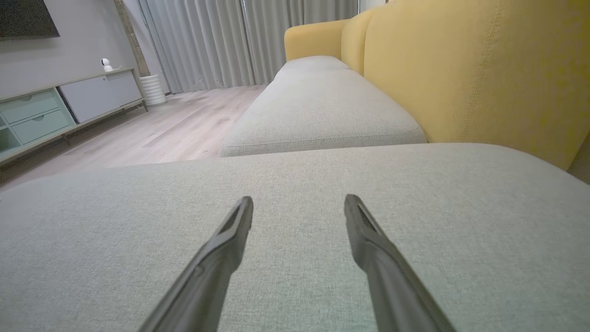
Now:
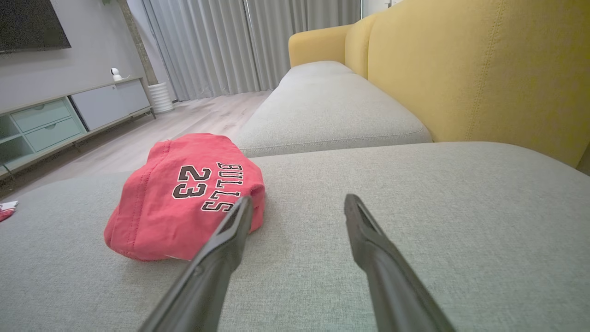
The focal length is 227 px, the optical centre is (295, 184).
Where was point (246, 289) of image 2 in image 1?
[233, 298]
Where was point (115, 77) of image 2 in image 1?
[106, 68]
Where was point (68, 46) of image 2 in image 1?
[56, 35]
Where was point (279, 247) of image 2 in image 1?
[268, 253]
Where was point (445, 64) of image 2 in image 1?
[442, 63]
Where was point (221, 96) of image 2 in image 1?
[215, 89]
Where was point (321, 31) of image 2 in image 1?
[317, 25]
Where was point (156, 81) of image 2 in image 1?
[148, 72]
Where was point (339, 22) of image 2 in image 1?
[336, 16]
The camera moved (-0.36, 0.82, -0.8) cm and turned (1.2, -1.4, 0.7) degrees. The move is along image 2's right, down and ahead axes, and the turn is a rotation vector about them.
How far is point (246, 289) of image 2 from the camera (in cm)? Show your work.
In image 1: (233, 298)
Lens distortion: small
With the camera's turn undone = (233, 298) rotated by (-1.2, 1.4, -0.7) degrees = (240, 304)
Disparity in y = 304 − 289 = 15 px
Pixels from centre = 304 − 184 = 120 px
Depth = (focal length × move down − pixels from centre × move ahead) / disparity = (227 × 0.82 − 120 × (-0.8)) / 15 = (186.14 − (-96)) / 15 = 282.14 / 15 = 18.8 cm
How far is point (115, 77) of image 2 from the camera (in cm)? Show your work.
In image 1: (106, 68)
Lens distortion: too large to triangulate
Depth ≈ 241.1 cm
